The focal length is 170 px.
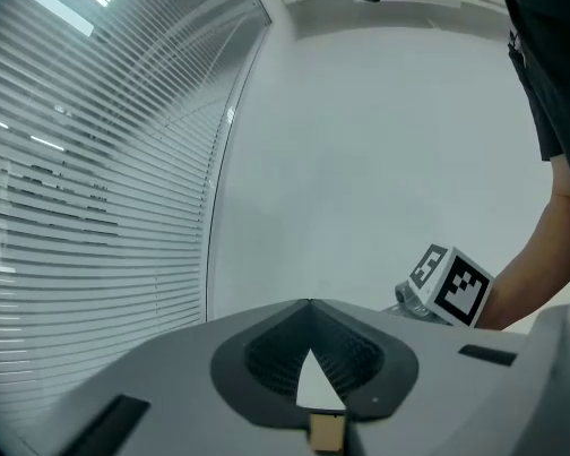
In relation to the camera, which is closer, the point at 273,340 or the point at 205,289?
the point at 273,340

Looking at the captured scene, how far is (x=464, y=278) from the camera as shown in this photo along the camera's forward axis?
0.108 m

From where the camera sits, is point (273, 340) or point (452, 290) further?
point (452, 290)

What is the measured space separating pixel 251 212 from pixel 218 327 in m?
0.550

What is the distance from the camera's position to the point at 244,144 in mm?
637

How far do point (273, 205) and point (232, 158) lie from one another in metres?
0.261

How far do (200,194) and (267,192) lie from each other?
8.69 inches

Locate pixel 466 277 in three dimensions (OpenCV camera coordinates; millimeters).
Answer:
(171, 53, 107)

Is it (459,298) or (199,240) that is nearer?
(459,298)

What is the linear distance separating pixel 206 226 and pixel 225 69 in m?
0.614

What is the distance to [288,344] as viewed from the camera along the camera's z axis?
0.085 metres

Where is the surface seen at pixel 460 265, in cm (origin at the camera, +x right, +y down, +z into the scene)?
(16.7, 4.1, 11.2)

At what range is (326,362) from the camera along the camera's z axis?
0.087 metres

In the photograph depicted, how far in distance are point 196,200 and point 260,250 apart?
26.3 cm

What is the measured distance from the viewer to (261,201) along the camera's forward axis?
1.955ft

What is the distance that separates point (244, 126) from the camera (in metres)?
0.649

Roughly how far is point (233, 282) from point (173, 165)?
1.415 feet

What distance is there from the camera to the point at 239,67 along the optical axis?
568 millimetres

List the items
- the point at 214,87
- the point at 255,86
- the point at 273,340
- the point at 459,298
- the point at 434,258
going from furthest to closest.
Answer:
1. the point at 255,86
2. the point at 214,87
3. the point at 434,258
4. the point at 459,298
5. the point at 273,340

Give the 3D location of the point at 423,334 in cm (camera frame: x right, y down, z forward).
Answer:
(5.2, 4.4, 4.8)

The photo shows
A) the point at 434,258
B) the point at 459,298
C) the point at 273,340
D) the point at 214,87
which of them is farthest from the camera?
the point at 214,87

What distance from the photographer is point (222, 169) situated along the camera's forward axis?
0.602 meters

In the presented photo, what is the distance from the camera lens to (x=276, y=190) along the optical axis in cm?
57.7
